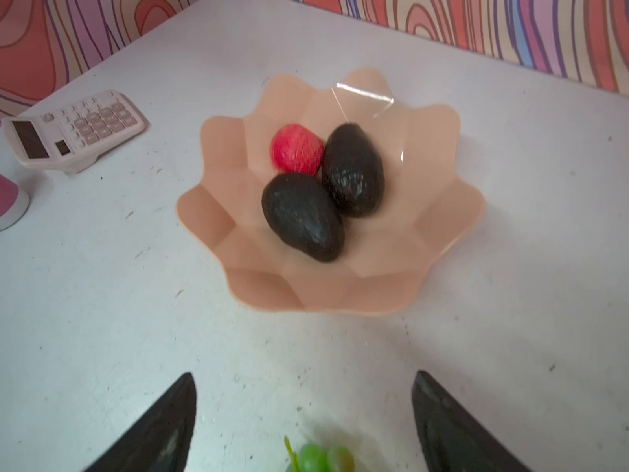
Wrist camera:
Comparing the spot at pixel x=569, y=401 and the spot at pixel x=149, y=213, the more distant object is the spot at pixel x=149, y=213.
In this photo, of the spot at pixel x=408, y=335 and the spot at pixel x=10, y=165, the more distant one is the spot at pixel x=10, y=165.
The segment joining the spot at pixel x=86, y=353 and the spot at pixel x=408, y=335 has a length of 0.287 m.
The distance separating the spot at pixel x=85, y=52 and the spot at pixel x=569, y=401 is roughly 0.823 m.
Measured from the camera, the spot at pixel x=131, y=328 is 0.240 m away.
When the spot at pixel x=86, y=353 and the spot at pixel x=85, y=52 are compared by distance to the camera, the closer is the spot at pixel x=86, y=353.
